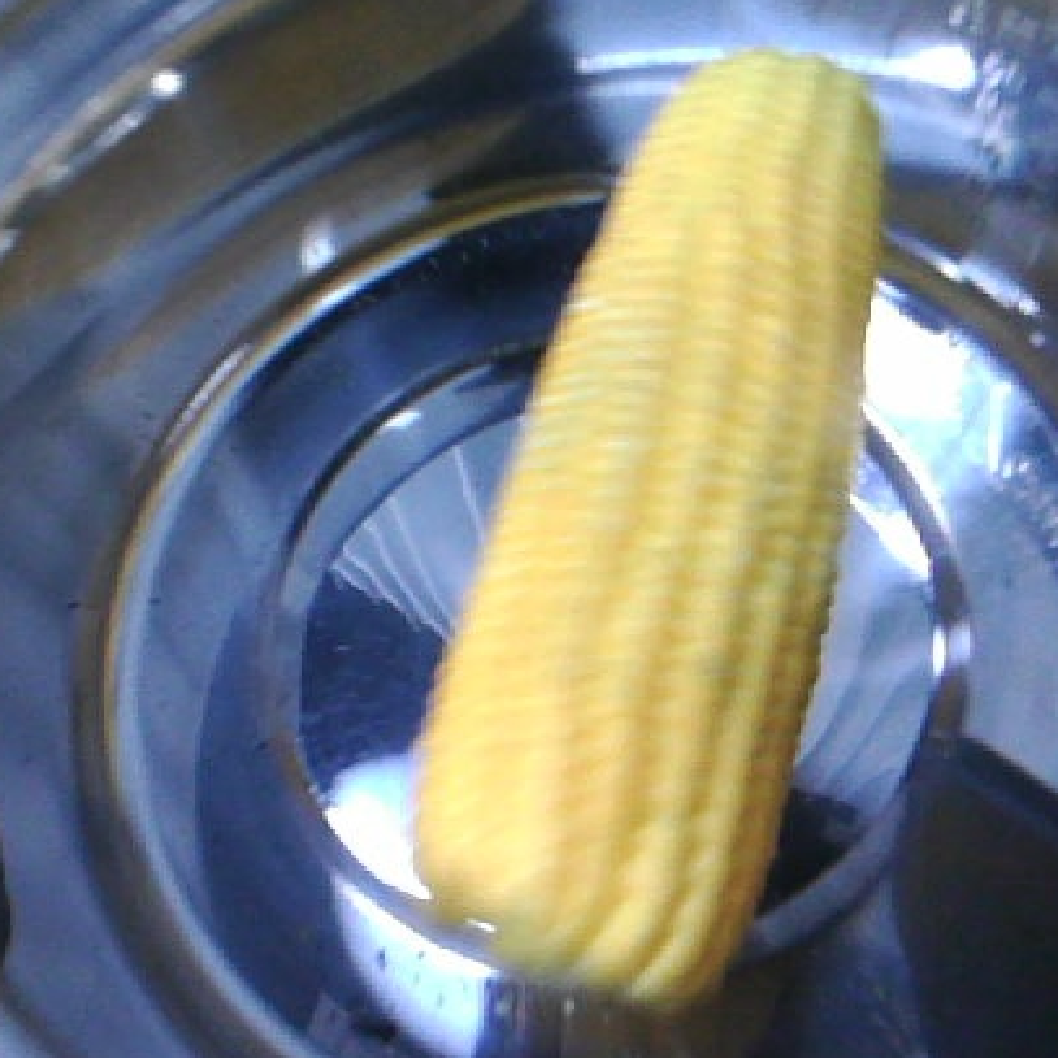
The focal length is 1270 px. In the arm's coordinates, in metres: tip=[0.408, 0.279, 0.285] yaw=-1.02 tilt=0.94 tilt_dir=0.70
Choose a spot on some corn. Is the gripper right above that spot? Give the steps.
Corn: pixel (632, 661)
Where the gripper would land: (504, 947)
Gap right in the picture ≈ 0.019 m
Gap up in the picture ≈ 0.032 m
Picture right, in the arm's axes = (cos(yaw), sin(yaw)) = (cos(-1.02), sin(-1.02)) = (0.523, -0.852)
Picture up, in the arm's axes = (-sin(yaw), cos(yaw)) = (0.852, 0.523)
Move = gap right × picture right + gap up × picture up = 0.019 × (0.523, -0.852) + 0.032 × (0.852, 0.523) = (0.037, 0.001) m
Goal = tip + move = (0.408, 0.279) + (0.037, 0.001) = (0.445, 0.280) m
Distance to move = √(0.037² + 0.001²) = 0.037 m
Lined up (within 0.02 m)? 0.037 ≥ 0.02, so no
